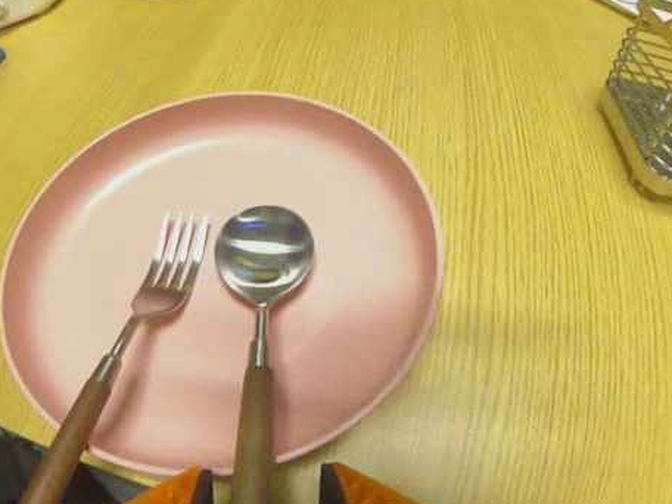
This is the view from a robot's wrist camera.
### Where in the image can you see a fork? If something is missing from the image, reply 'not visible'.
164,282

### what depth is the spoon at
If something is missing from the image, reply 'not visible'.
217 millimeters.

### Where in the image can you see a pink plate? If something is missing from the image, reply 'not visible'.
344,176

